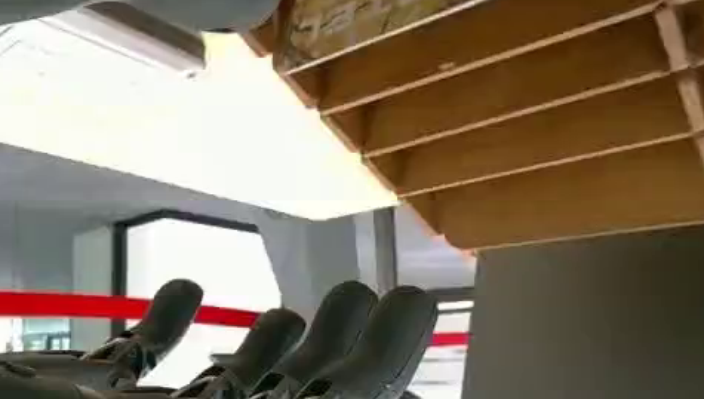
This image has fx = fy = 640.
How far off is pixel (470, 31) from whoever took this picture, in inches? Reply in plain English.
The camera is separated from pixel (470, 31) by 7.6 in.

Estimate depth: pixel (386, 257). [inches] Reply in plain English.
Seen from the camera, pixel (386, 257) lies at a depth of 87.6 in.

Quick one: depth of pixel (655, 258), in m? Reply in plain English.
The distance between the lens and pixel (655, 258) is 0.287 m.

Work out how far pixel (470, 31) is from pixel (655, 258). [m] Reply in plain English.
distance from pixel (470, 31) to pixel (655, 258) is roughly 0.153 m

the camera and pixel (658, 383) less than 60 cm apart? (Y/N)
Y

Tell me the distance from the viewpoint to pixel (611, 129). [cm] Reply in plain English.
Measured from the camera, pixel (611, 129) is 21.0 cm away.

